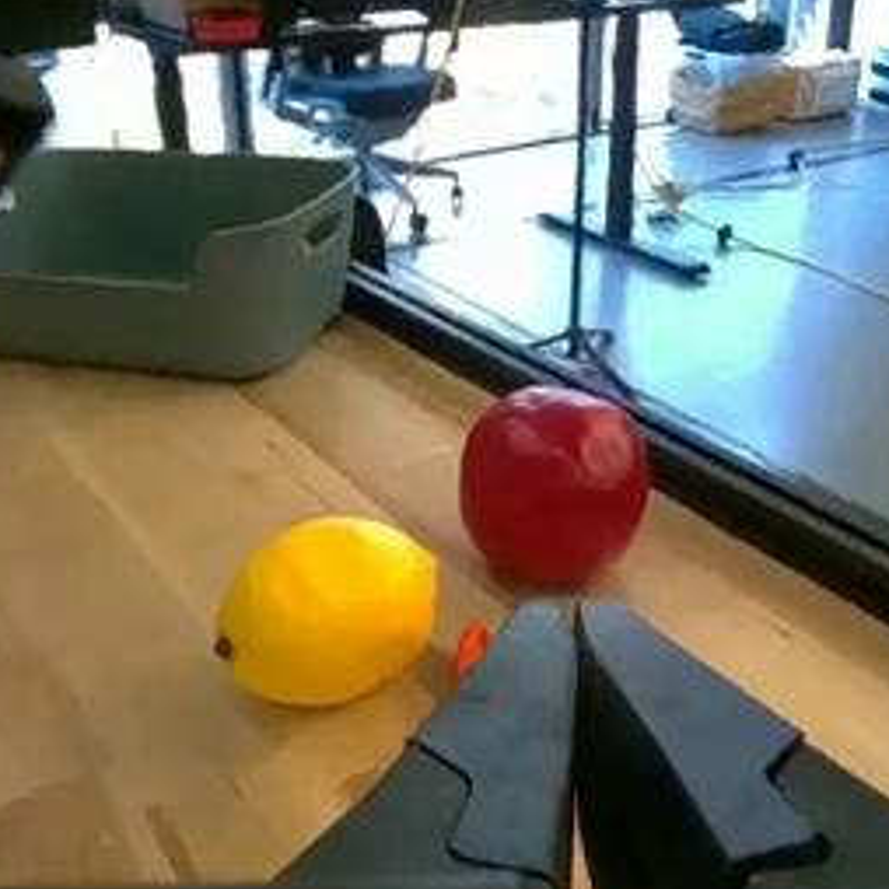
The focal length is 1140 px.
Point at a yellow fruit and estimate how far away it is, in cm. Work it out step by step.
Pixel: (330, 603)
Edge pixels: (222, 612), (432, 612)
Apparent span = 432 - 222 = 210 px
True span ≈ 6.0 cm
Depth = focal length × true span / apparent span = 1140 × 6.0 / 210 = 32.6 cm
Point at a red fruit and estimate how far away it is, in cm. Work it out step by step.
Pixel: (554, 484)
Edge pixels: (554, 390), (554, 586)
Apparent span = 586 - 390 = 196 px
True span ≈ 6.7 cm
Depth = focal length × true span / apparent span = 1140 × 6.7 / 196 = 39.0 cm
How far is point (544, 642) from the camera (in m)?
0.092
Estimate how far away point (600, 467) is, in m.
0.371
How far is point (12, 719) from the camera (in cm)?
33.1
